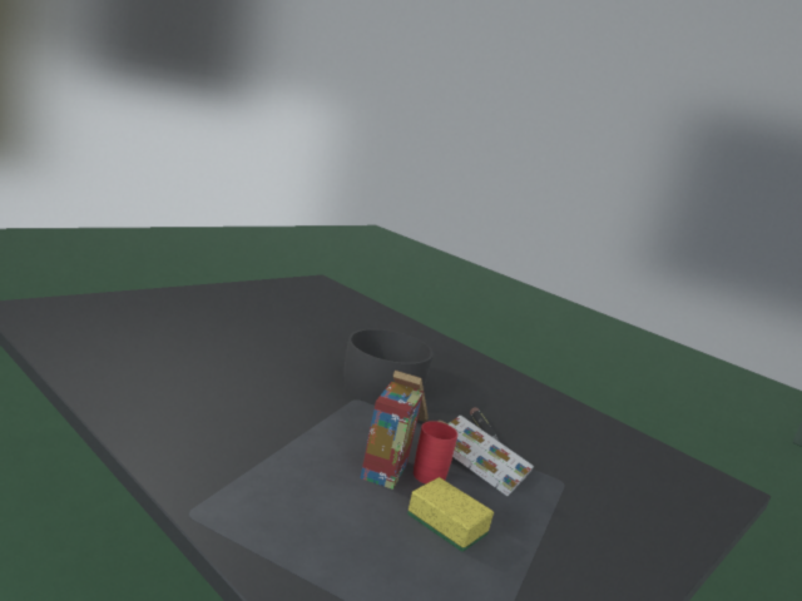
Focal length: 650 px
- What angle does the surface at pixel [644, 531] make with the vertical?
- About 90 degrees.
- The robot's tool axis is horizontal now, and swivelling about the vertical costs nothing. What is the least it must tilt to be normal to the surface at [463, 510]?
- About 90 degrees.
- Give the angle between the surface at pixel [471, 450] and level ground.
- About 12 degrees.
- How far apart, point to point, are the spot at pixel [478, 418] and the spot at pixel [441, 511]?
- About 34.9 centimeters.
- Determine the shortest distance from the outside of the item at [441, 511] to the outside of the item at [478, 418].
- About 20.8 centimeters.
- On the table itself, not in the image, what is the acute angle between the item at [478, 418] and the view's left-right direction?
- About 76 degrees.
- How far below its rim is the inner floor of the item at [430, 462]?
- About 7.6 centimeters.
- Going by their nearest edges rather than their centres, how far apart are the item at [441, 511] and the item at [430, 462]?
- About 3.4 centimeters.
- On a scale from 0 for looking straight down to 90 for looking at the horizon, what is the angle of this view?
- About 73 degrees.
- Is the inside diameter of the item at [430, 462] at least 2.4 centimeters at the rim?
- Yes.
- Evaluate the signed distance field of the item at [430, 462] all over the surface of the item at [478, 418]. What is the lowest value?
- About 13.9 centimeters.
